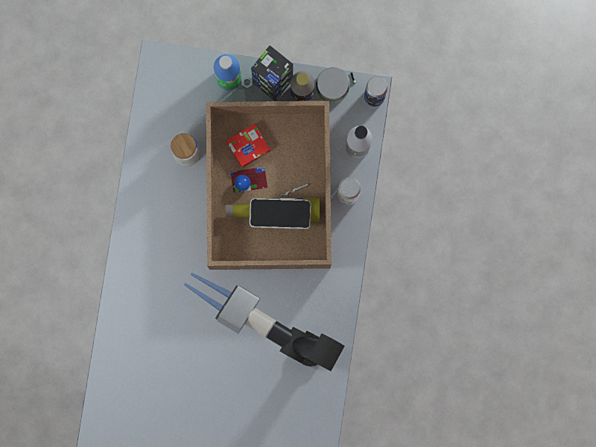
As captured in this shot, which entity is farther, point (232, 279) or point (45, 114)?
point (45, 114)

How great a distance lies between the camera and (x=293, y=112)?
166.64 inches

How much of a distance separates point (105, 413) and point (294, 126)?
2.794 ft

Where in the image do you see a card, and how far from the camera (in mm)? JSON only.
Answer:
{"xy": [254, 178], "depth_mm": 4239}

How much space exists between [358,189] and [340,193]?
4.4 cm

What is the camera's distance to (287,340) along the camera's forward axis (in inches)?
153.16

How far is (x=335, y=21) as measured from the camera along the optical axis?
5200mm

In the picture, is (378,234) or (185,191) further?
(378,234)

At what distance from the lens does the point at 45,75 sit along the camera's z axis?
5.181 metres

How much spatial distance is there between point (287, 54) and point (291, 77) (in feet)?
3.256

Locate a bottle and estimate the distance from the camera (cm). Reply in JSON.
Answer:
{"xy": [302, 86], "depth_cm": 412.2}

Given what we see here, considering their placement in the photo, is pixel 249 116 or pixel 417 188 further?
pixel 417 188

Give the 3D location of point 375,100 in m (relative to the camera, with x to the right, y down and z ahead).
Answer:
(0.191, -0.303, 4.171)

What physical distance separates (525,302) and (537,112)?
578mm

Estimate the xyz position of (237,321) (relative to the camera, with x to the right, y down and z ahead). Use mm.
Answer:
(-139, 224, 3890)

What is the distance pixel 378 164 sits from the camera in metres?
4.247

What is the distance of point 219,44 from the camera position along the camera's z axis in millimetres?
5192

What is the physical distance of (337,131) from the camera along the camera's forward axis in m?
4.256

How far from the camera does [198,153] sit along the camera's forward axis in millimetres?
4198
